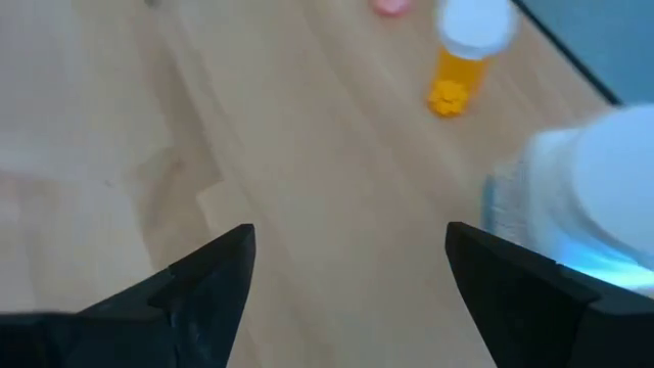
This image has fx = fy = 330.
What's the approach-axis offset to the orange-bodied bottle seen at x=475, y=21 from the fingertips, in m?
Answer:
~0.035m
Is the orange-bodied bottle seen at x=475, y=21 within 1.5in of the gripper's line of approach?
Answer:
No
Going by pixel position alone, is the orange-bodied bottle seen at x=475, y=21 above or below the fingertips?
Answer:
Above
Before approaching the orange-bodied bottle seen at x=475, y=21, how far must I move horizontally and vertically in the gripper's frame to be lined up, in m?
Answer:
Right: 0.043m; up: 0.068m
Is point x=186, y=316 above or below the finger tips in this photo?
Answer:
Below
